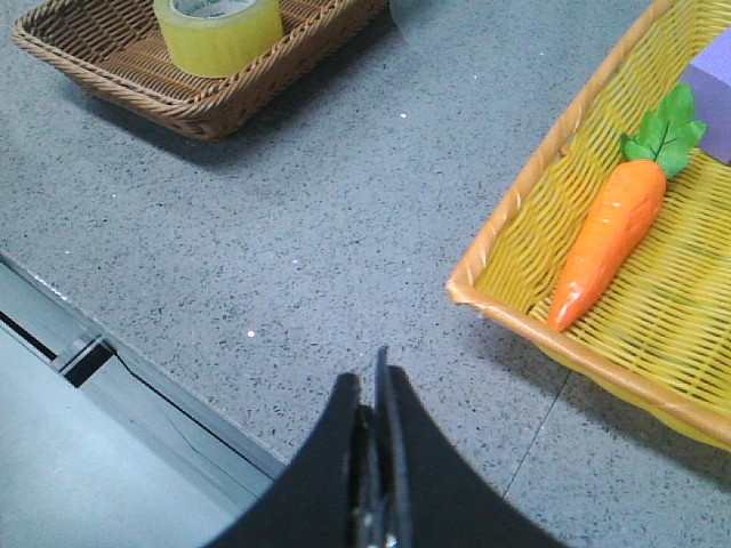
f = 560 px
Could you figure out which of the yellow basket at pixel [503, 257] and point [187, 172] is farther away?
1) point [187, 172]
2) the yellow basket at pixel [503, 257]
1

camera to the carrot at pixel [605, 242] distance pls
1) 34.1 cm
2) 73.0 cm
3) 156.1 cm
1

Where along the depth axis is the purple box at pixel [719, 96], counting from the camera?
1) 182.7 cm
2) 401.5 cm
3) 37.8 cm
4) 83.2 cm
3

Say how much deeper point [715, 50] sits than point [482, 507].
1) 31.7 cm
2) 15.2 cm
1

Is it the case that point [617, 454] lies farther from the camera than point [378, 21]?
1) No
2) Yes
1

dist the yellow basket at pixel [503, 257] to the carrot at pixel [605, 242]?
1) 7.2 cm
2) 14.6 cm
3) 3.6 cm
1

